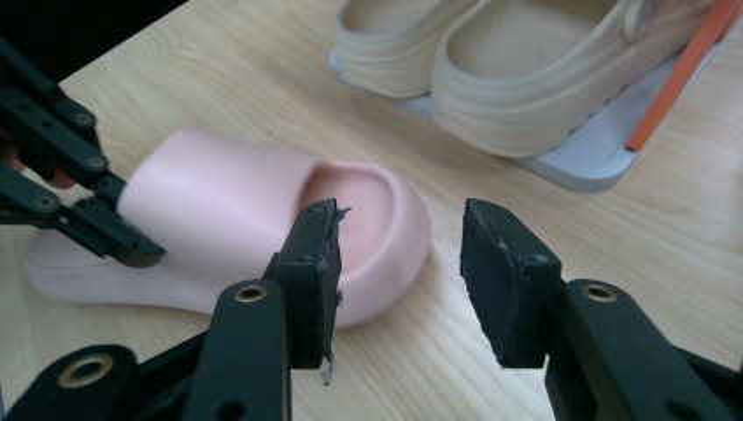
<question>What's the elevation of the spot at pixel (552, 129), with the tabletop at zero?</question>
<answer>31 mm</answer>
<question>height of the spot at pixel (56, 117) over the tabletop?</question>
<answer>113 mm</answer>
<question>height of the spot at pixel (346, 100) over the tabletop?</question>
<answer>0 mm</answer>
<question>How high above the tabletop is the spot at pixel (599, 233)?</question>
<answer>0 mm</answer>
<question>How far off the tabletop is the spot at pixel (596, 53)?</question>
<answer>60 mm</answer>
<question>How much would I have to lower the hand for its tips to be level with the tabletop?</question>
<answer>103 mm</answer>
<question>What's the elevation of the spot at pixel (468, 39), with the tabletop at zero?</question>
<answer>56 mm</answer>
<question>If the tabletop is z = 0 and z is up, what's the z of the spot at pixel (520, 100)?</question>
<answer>56 mm</answer>
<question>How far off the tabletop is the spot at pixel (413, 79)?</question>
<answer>30 mm</answer>
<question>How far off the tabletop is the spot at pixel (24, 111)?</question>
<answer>124 mm</answer>
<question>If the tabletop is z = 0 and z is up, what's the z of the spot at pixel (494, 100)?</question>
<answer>56 mm</answer>
